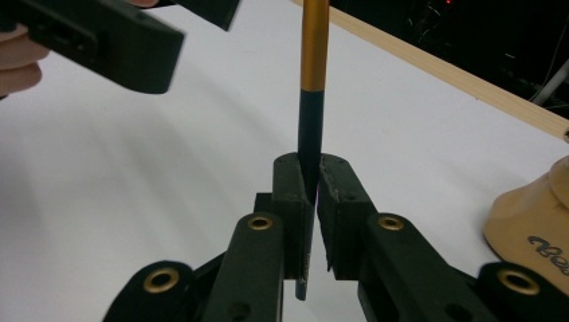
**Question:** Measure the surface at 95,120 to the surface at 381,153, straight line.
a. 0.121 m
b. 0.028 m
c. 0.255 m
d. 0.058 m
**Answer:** c

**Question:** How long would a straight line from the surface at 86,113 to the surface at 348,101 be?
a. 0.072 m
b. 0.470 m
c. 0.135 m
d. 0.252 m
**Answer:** d

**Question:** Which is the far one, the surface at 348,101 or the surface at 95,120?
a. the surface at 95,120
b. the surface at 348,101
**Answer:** b

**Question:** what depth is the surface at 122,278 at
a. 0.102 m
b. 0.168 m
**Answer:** b

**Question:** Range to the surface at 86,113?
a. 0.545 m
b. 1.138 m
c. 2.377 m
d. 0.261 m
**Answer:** d

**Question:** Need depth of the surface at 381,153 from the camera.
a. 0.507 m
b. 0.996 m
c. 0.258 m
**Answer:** c

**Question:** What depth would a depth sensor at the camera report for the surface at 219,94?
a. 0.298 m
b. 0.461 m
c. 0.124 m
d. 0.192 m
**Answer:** a

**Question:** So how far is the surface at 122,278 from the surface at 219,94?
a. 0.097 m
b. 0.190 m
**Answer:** b

